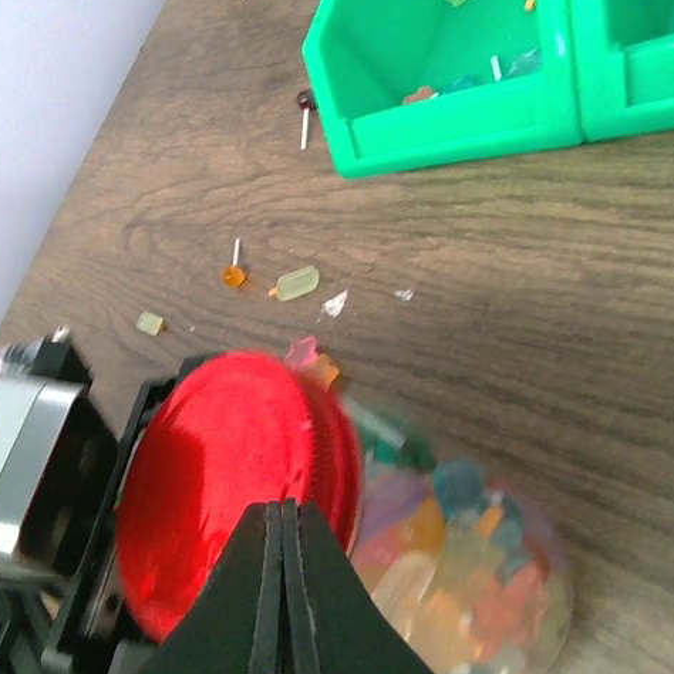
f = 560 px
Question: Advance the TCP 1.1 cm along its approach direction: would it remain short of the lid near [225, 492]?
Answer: yes

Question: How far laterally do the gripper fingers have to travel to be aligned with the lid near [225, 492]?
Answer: It comes to 1.2 cm left.

